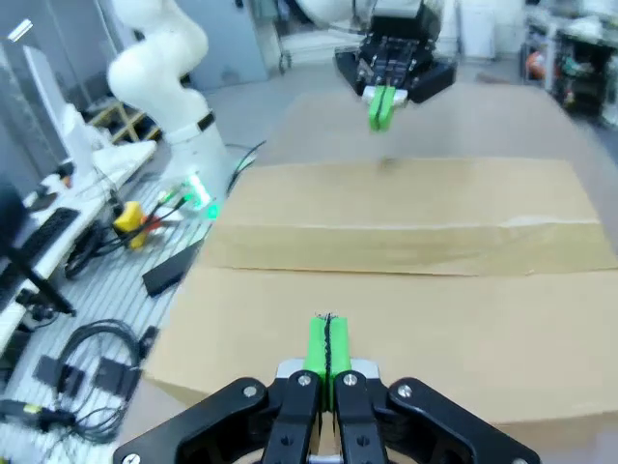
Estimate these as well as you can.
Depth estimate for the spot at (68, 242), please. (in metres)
It's roughly 0.732 metres from the lens.
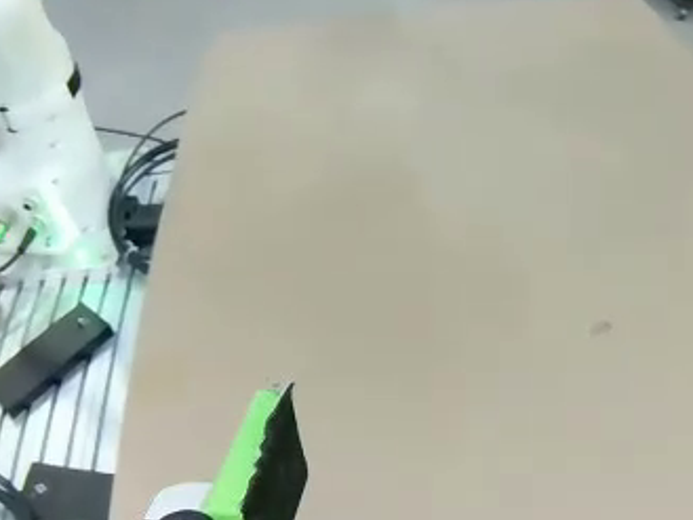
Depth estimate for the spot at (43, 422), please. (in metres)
It's roughly 0.733 metres from the lens.
